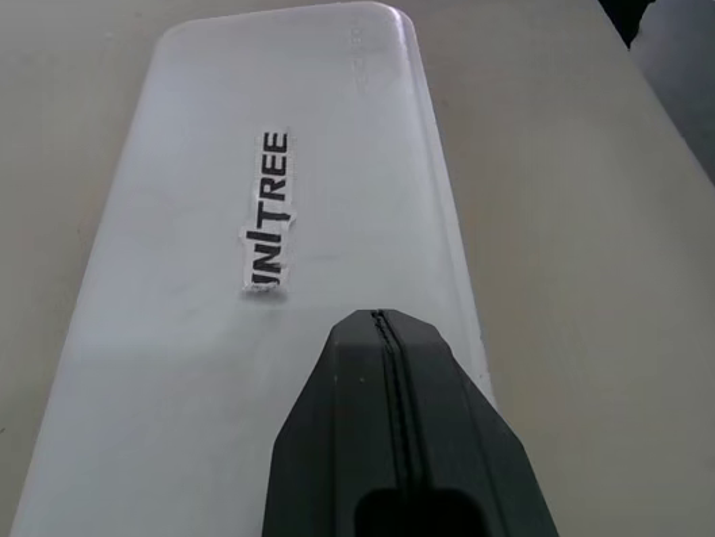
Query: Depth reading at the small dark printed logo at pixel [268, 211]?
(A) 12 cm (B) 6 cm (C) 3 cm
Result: A
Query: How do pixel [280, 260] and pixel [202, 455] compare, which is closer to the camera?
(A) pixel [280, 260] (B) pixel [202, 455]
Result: B
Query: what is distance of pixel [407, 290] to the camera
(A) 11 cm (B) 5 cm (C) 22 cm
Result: A
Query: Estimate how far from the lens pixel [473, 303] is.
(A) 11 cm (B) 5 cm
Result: A
